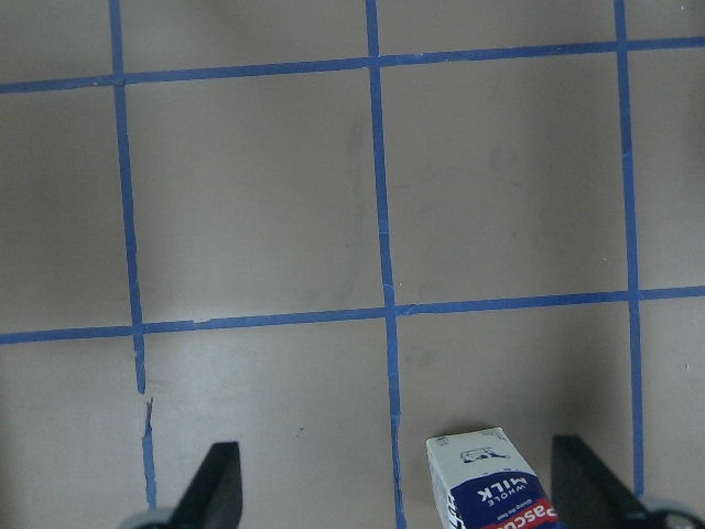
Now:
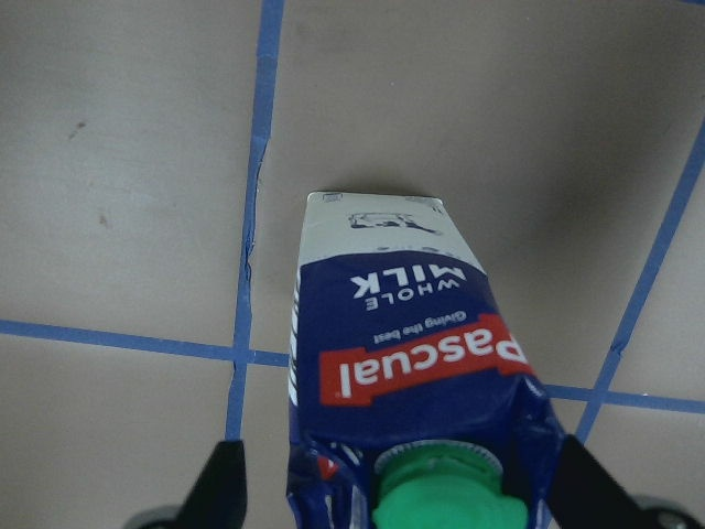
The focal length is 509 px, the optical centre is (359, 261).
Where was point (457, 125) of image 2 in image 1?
[498, 386]
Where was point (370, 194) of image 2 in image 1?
[461, 434]
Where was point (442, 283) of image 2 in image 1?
[518, 487]
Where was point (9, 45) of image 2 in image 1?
[265, 397]
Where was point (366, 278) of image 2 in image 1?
[484, 491]
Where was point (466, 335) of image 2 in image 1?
[534, 509]
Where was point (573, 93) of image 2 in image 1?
[554, 356]
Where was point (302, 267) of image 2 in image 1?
[451, 490]
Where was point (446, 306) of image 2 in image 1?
[522, 498]
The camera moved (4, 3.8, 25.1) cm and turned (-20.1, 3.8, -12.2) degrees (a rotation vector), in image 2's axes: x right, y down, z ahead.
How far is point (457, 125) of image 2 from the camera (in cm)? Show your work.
Same point in image 1: (498, 386)
Lens distortion: small
Without the rotation = (498, 386) rotated by (20.1, -3.8, 12.2) degrees = (449, 227)
Disparity in y = 227 - 125 = 102 px
Pixels from centre = 227 - 261 = -34 px
Depth = (focal length * move down - pixels from centre * move ahead) / disparity = (509 * 3.8 - (-34) * 25.1) / 102 = (1934.2 - (-853.4)) / 102 = 2787.6 / 102 = 27.3 cm
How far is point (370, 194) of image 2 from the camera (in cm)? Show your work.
Same point in image 1: (461, 434)
Lens distortion: small
Without the rotation = (461, 434) rotated by (20.1, -3.8, 12.2) degrees = (404, 262)
Disparity in y = 262 - 194 = 68 px
Pixels from centre = 262 - 261 = 1 px
Depth = (focal length * move down - pixels from centre * move ahead) / disparity = (509 * 3.8 - 1 * 25.1) / 68 = (1934.2 - 25.1) / 68 = 1909.1 / 68 = 28.1 cm
